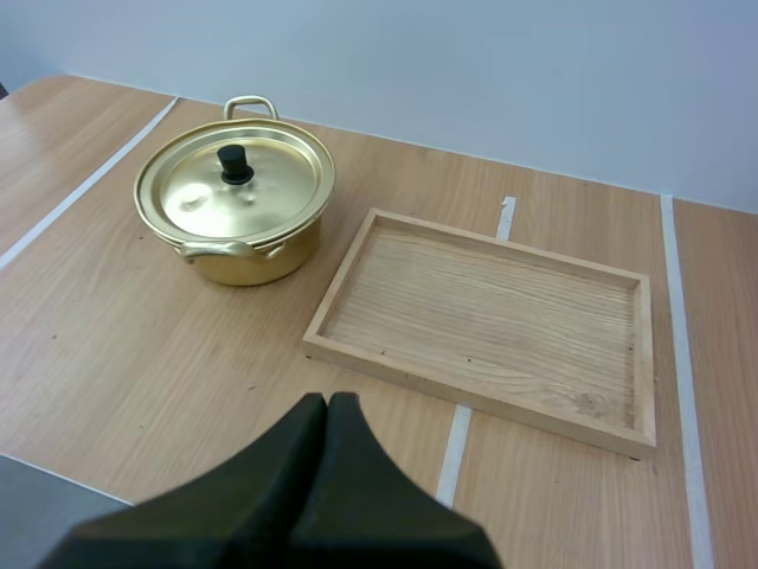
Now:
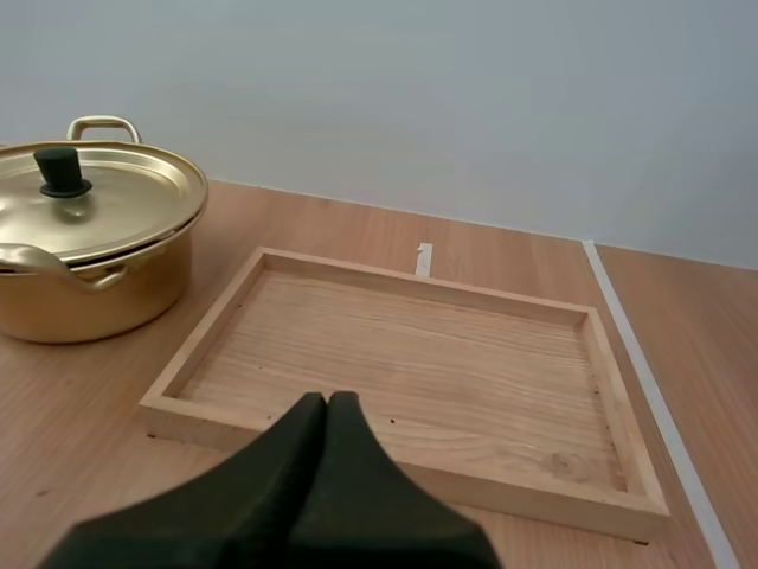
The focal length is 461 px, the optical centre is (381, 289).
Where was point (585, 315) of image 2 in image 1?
[637, 282]
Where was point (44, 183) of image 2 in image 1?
[222, 170]
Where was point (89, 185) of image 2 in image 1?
[252, 171]
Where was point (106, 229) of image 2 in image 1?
[270, 212]
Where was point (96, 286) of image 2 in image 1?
[268, 256]
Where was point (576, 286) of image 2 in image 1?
[641, 245]
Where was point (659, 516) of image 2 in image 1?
[648, 446]
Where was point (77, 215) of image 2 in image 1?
[249, 199]
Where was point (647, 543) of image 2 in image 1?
[639, 459]
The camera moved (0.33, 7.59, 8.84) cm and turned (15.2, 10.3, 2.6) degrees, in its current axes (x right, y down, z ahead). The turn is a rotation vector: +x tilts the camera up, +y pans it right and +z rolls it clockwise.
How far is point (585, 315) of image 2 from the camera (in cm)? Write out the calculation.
Match in image 1: (637, 282)
Lens distortion: small
Corrected for the turn = (637, 282) rotated by (-15.2, -10.3, -2.6) degrees = (545, 393)
Shift in y = 393 - 315 = 78 px
Pixels from centre = 393 - 289 = 104 px
Depth = (focal length × move down - pixels from centre × move ahead) / shift = (461 × 7.59 - 104 × 8.84) / 78 = (3498.99 - 919.36) / 78 = 2579.63 / 78 = 33.1 cm
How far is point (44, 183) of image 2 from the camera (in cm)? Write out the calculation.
Match in image 1: (222, 170)
Lens distortion: small
Corrected for the turn = (222, 170) rotated by (-15.2, -10.3, -2.6) degrees = (126, 300)
Shift in y = 300 - 183 = 117 px
Pixels from centre = 300 - 289 = 11 px
Depth = (focal length × move down - pixels from centre × move ahead) / shift = (461 × 7.59 - 11 × 8.84) / 117 = (3498.99 - 97.24) / 117 = 3401.75 / 117 = 29.1 cm
